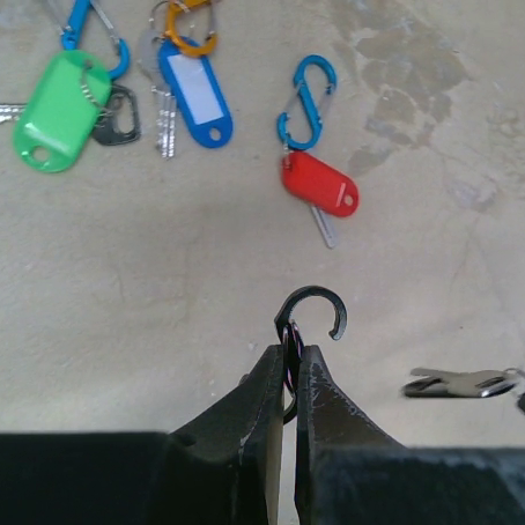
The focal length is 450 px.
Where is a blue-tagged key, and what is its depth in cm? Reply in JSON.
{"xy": [193, 97], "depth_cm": 19.6}
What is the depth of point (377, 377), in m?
0.254
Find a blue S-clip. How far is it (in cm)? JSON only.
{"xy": [308, 102], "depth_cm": 22.3}
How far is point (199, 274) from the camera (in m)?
0.203
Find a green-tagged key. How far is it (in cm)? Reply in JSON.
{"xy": [53, 121], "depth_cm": 16.8}
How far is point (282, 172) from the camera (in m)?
0.217
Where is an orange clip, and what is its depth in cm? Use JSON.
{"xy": [189, 23], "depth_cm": 19.8}
